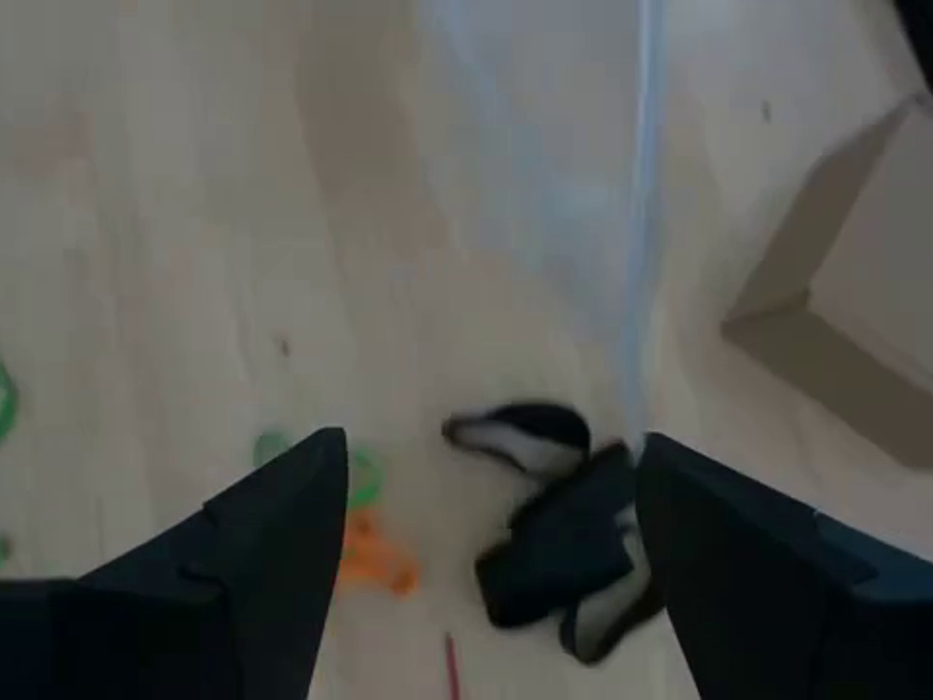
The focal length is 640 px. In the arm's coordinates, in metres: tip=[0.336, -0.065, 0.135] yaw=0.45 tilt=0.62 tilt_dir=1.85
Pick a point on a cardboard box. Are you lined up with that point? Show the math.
Cardboard box: at (887, 312)
Spot straight below the gripper: (407, 488)
Gap right in the picture ~ 0.167 m
Gap up in the picture ~ 0.060 m
Picture right, in the arm's axes = (cos(yaw), sin(yaw)) = (cos(0.45), sin(0.45)) = (0.900, 0.435)
Picture up, in the arm's axes = (-sin(yaw), cos(yaw)) = (-0.435, 0.900)
Move = gap right * picture right + gap up * picture up = 0.167 * (0.900, 0.435) + 0.060 * (-0.435, 0.900) = (0.124, 0.127) m
Goal = tip + move = (0.336, -0.065) + (0.124, 0.127) = (0.460, 0.062) m
Length of the move = sqrt(0.124**2 + 0.127**2) = 0.177 m
Lined up (within 0.02 m)? 0.177 >= 0.02, so no
